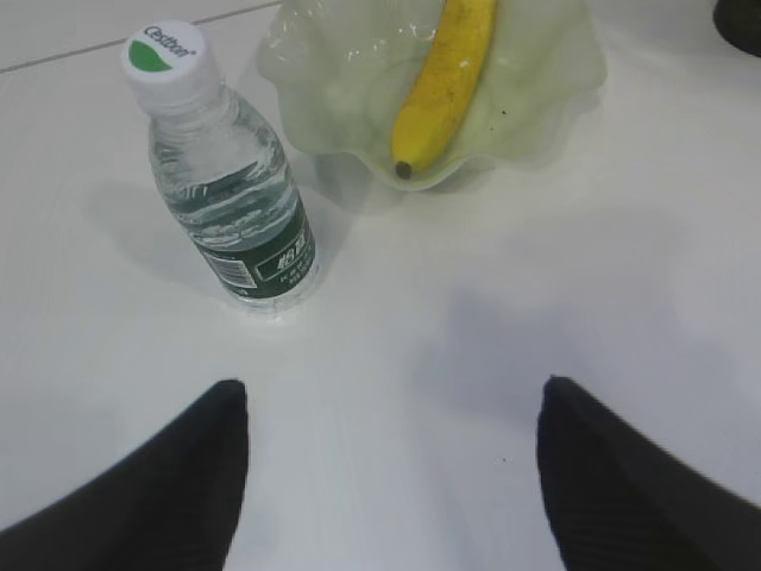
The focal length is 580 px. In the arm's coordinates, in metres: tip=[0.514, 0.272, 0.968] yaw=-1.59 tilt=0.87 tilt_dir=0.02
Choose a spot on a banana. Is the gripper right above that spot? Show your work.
Banana: pixel (434, 110)
Spot straight below the gripper: (402, 517)
Error right in the picture ≈ 0.023 m
Error up in the picture ≈ 0.231 m
Picture right, in the arm's axes = (cos(yaw), sin(yaw)) = (cos(-1.59), sin(-1.59)) = (-0.019, -1.000)
Picture up, in the arm's axes = (-sin(yaw), cos(yaw)) = (1.000, -0.019)
Move = error right * picture right + error up * picture up = 0.023 * (-0.019, -1.000) + 0.231 * (1.000, -0.019) = (0.231, -0.027) m
Goal = tip + move = (0.514, 0.272) + (0.231, -0.027) = (0.745, 0.245) m
Length of the move = sqrt(0.231^2 + (-0.027)^2) = 0.233 m
Lined up (within 0.02 m)? 0.233 >= 0.02, so no
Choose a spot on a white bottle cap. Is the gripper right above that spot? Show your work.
White bottle cap: pixel (168, 58)
Spot straight below the gripper: (402, 517)
Error right in the picture ≈ -0.078 m
Error up in the picture ≈ 0.129 m
Picture right, in the arm's axes = (cos(yaw), sin(yaw)) = (cos(-1.59), sin(-1.59)) = (-0.019, -1.000)
Picture up, in the arm's axes = (-sin(yaw), cos(yaw)) = (1.000, -0.019)
Move = error right * picture right + error up * picture up = -0.078 * (-0.019, -1.000) + 0.129 * (1.000, -0.019) = (0.130, 0.076) m
Goal = tip + move = (0.514, 0.272) + (0.130, 0.076) = (0.644, 0.348) m
Length of the move = sqrt(0.130^2 + 0.076^2) = 0.151 m
Lined up (within 0.02 m)? 0.151 >= 0.02, so no
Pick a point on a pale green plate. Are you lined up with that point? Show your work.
Pale green plate: pixel (341, 60)
Spot straight below the gripper: (402, 517)
Error right in the picture ≈ -0.042 m
Error up in the picture ≈ 0.305 m
Picture right, in the arm's axes = (cos(yaw), sin(yaw)) = (cos(-1.59), sin(-1.59)) = (-0.019, -1.000)
Picture up, in the arm's axes = (-sin(yaw), cos(yaw)) = (1.000, -0.019)
Move = error right * picture right + error up * picture up = -0.042 * (-0.019, -1.000) + 0.305 * (1.000, -0.019) = (0.306, 0.036) m
Goal = tip + move = (0.514, 0.272) + (0.306, 0.036) = (0.820, 0.308) m
Length of the move = sqrt(0.306^2 + 0.036^2) = 0.308 m
Lined up (within 0.02 m)? 0.308 >= 0.02, so no
